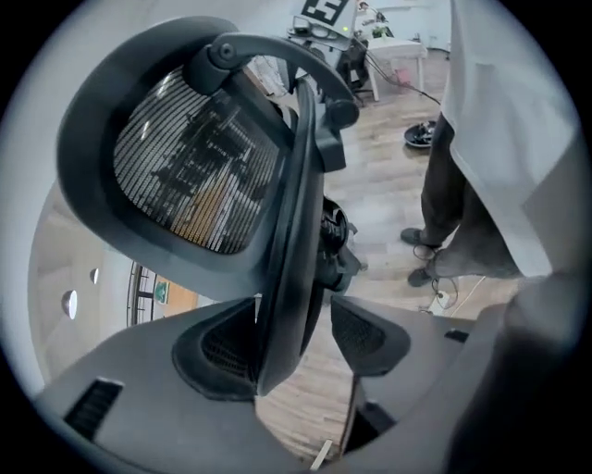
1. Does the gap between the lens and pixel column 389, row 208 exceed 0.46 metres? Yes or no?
yes
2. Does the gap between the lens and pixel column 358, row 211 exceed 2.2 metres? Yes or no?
no
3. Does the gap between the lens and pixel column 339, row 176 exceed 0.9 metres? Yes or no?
yes
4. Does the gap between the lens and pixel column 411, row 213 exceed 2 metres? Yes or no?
no
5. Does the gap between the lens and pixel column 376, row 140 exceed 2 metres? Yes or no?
no
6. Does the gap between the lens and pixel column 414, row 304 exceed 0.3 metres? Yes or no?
yes
